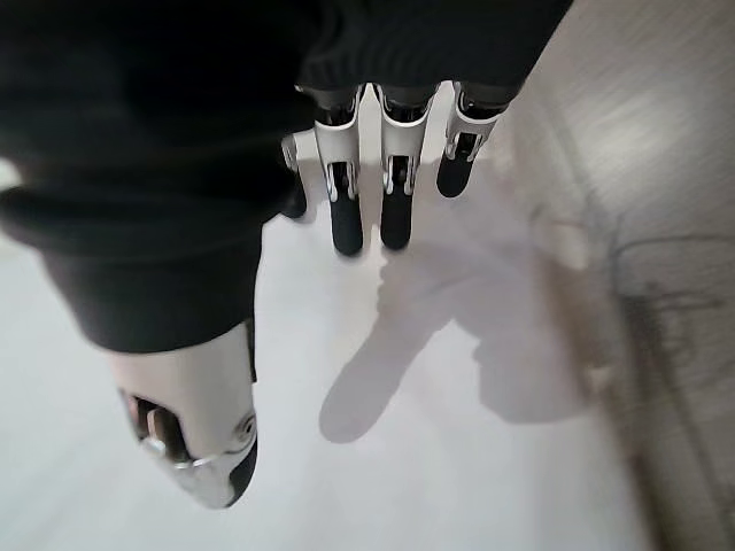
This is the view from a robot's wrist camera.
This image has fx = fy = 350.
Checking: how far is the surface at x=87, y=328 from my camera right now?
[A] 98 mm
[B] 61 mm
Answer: [B] 61 mm
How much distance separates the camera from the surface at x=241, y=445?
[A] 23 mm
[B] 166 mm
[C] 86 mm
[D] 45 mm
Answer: [C] 86 mm
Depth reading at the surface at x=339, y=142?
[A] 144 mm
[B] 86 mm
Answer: [A] 144 mm
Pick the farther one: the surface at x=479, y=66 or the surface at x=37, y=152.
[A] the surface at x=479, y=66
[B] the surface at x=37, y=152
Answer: [A] the surface at x=479, y=66
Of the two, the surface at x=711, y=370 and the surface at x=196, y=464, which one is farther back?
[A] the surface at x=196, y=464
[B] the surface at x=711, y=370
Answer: [B] the surface at x=711, y=370
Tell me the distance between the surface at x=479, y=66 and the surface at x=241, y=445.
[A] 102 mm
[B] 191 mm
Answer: [A] 102 mm
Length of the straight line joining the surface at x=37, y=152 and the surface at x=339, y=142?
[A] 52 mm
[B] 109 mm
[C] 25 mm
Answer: [B] 109 mm
